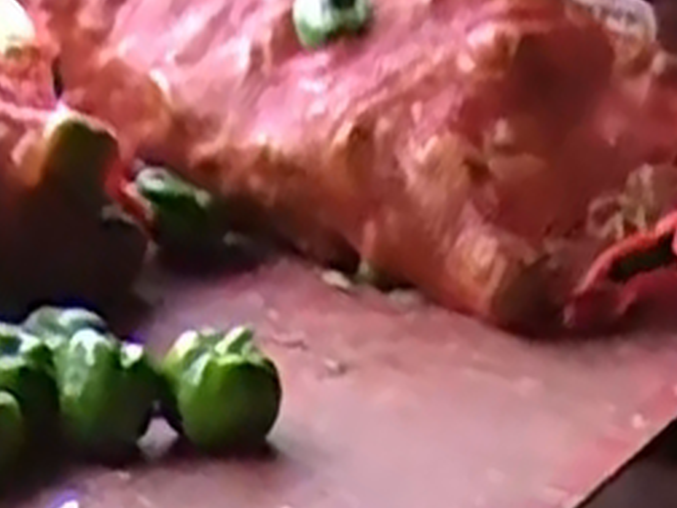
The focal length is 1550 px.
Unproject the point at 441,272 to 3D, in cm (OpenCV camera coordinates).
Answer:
(9.0, 1.6, 134.7)

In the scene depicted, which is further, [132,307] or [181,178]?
[181,178]

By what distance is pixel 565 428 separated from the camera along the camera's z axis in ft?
3.702

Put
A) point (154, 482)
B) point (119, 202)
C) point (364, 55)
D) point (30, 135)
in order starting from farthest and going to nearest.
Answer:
point (364, 55), point (119, 202), point (30, 135), point (154, 482)

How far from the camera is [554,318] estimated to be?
1.380 meters

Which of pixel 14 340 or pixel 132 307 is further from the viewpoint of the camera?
pixel 132 307

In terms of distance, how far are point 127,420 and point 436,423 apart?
219mm

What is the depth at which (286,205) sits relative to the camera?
1431 millimetres

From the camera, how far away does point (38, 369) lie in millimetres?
1072

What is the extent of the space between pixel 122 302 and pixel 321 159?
219 millimetres

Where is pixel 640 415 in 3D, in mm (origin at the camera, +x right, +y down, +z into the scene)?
(231, 123, 1172)

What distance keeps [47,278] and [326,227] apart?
260 millimetres

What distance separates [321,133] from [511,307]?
23.3 centimetres

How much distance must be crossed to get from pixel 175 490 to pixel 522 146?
52.3cm

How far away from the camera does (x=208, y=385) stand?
1.074 meters

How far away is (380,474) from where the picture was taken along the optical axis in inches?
40.95

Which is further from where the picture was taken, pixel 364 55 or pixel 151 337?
pixel 364 55

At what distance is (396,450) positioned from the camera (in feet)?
3.480

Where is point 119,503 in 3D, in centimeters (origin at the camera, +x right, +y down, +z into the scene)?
(-14.4, 16.4, 101.4)

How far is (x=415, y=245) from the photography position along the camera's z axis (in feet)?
4.454

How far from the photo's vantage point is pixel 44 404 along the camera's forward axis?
1.058 metres

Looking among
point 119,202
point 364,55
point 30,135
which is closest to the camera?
point 30,135

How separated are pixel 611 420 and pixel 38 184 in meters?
0.497
